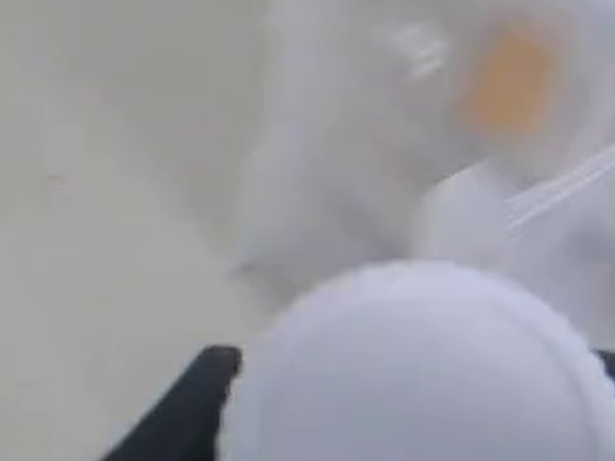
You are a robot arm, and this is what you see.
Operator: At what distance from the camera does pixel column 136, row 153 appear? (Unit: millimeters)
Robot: 658 mm.
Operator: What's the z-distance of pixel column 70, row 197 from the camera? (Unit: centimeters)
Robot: 62.0 cm.
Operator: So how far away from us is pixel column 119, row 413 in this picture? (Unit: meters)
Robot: 0.506 m.
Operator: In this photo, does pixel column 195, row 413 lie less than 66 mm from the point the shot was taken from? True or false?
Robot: False.
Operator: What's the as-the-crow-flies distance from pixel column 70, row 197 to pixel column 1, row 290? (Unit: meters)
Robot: 0.082 m.
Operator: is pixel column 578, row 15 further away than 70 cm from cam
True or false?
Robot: False.
